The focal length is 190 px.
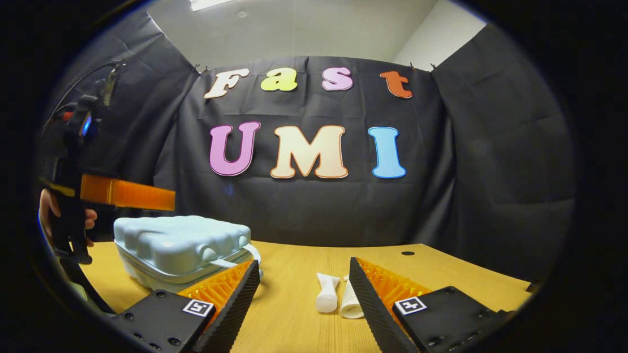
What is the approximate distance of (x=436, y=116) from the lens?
0.917 meters

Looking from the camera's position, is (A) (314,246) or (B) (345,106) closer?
(A) (314,246)

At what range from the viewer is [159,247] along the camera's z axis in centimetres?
14.2

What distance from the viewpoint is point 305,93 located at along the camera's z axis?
3.438 ft

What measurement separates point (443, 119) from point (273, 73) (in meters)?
1.240

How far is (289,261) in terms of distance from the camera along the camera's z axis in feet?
1.724

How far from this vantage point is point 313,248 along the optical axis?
0.705m

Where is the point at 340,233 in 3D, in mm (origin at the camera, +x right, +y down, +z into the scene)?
(123, 295, 792)

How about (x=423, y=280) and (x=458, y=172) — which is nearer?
(x=423, y=280)

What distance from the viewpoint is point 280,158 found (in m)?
0.895

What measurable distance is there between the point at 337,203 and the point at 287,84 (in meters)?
0.938

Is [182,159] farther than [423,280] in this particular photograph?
Yes

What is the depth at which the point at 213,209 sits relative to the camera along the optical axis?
838 millimetres

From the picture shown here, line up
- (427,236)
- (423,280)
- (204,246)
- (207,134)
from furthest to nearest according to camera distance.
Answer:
(207,134), (427,236), (423,280), (204,246)

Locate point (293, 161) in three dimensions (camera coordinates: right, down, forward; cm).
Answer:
(-9.8, -8.4, 88.7)

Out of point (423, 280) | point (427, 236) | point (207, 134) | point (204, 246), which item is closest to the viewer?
point (204, 246)

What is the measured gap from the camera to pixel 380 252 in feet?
2.082

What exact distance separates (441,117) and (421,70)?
59.1 cm

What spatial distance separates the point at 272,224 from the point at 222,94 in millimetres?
1053

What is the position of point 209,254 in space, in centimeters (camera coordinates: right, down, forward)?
(-15.8, 13.4, 21.8)

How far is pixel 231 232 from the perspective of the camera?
0.337 meters

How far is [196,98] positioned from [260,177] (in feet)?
3.019

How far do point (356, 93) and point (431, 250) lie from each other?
1065mm
